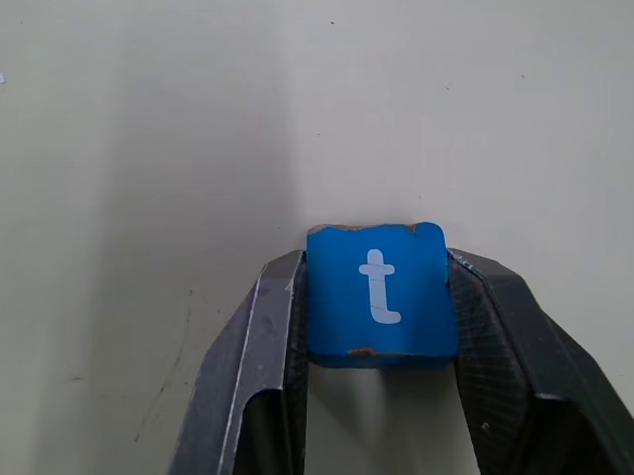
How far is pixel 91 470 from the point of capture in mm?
88

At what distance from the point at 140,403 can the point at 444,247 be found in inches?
3.04

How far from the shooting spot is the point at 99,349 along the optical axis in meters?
0.10

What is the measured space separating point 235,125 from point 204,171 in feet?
0.06

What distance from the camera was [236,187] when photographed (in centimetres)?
11.7

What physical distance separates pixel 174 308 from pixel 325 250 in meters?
0.04

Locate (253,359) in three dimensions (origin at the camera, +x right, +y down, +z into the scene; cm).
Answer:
(-1.0, 1.9, 6.5)

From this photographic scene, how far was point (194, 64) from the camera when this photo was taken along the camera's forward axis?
13.5 centimetres

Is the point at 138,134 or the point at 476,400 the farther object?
the point at 138,134

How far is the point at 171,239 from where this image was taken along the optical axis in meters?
0.11

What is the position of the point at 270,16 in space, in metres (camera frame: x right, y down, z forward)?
(-0.016, -0.075, 0.145)

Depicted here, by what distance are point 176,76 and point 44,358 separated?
0.09 m

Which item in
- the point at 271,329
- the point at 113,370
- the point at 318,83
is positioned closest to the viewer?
the point at 271,329

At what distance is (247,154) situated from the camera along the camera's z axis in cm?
12.2

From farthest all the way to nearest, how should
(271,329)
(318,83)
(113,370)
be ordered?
(318,83)
(113,370)
(271,329)

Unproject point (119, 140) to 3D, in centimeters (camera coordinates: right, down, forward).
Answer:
(-5.8, -2.8, 12.3)

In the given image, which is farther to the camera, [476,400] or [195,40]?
[195,40]

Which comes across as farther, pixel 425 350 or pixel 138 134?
pixel 138 134

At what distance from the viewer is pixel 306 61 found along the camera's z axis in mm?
137

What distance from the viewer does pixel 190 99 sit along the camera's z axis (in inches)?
5.11

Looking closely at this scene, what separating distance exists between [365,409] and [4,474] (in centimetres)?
7.7

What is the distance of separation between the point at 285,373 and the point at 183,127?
0.09m

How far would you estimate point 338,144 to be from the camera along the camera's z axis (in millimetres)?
124
